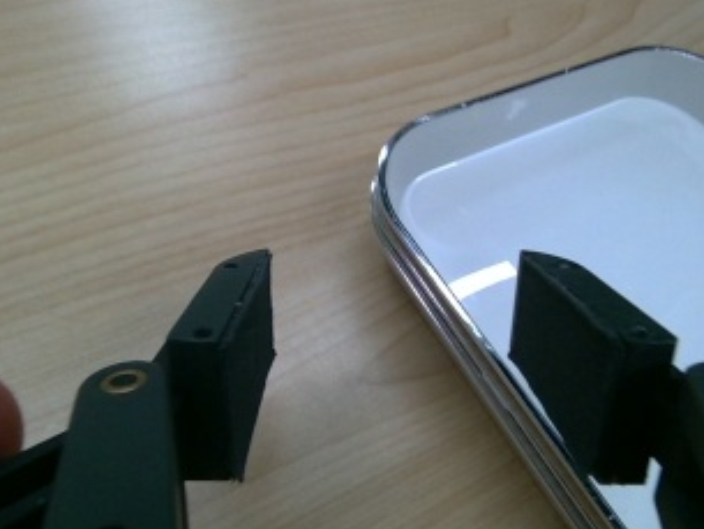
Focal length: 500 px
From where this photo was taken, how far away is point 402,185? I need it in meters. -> Roughly 0.163 m.
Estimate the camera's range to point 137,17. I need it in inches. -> Roughly 8.2 in.
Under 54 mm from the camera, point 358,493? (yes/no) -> No.
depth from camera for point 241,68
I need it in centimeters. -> Roughly 20.0 cm.
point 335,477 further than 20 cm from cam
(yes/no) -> No.
